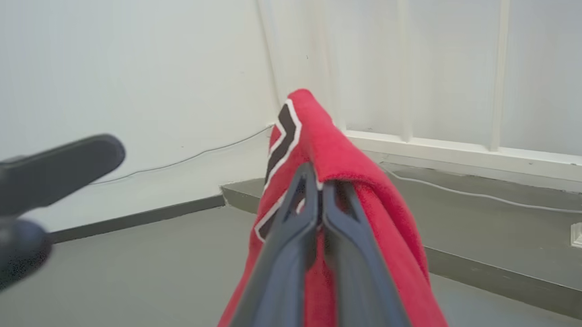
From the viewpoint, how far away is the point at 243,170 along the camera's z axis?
111.5cm

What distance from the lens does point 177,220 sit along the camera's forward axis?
1117mm

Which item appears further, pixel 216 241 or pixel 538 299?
pixel 216 241

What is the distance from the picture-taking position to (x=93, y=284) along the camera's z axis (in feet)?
3.04

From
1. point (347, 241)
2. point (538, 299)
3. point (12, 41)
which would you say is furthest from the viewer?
point (12, 41)

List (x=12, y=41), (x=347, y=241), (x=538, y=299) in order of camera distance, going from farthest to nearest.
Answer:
(x=12, y=41) → (x=538, y=299) → (x=347, y=241)

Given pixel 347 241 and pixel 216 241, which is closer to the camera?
pixel 347 241

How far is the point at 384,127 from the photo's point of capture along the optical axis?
1.08 m

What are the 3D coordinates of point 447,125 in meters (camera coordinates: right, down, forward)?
(0.461, -0.112, 0.944)

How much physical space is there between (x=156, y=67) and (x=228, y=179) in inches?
16.37

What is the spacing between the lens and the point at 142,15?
830mm

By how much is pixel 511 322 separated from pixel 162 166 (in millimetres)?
968

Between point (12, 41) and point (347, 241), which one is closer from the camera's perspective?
point (347, 241)

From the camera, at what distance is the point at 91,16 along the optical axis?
80.8 centimetres

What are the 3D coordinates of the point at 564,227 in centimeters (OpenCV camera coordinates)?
(59.6, 14.0, 68.4)

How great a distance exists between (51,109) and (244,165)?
0.56 m

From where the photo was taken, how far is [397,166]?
3.383 ft

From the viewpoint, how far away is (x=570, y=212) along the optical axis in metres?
0.71

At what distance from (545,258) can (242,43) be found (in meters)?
0.87

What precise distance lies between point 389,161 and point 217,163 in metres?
0.56

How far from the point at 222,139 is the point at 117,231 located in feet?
1.57

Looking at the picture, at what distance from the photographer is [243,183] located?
1118mm

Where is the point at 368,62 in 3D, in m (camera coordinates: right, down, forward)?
(0.238, -0.312, 0.987)
